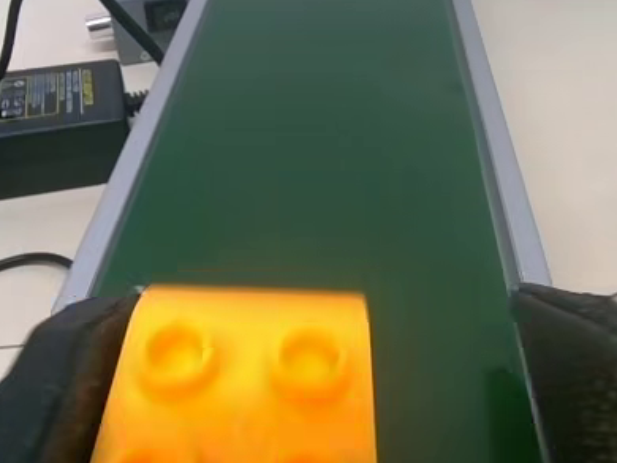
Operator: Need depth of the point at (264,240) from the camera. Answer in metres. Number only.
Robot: 0.131
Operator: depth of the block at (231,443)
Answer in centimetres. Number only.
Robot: 7.2
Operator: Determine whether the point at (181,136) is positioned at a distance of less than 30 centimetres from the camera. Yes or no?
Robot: Yes
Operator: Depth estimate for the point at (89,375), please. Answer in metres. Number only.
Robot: 0.076
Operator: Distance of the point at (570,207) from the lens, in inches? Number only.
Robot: 9.7
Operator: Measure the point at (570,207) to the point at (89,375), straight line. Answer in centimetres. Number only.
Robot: 21.5
